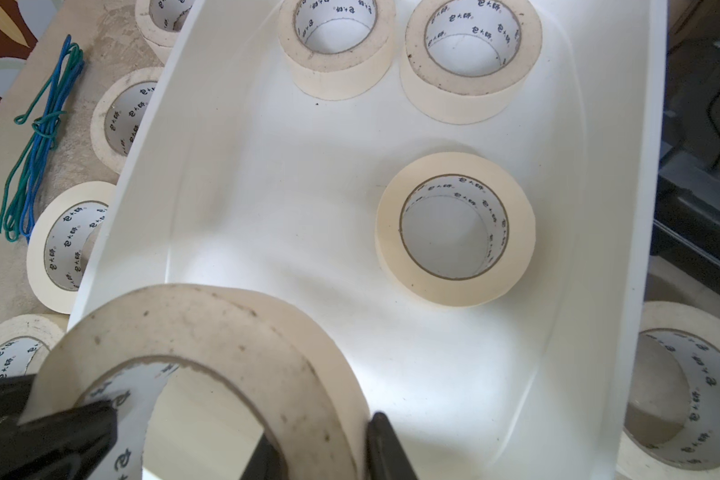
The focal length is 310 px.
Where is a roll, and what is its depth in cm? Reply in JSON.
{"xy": [474, 36], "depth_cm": 30.6}
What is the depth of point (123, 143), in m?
0.32
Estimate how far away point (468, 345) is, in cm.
24.8
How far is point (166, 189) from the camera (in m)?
0.25
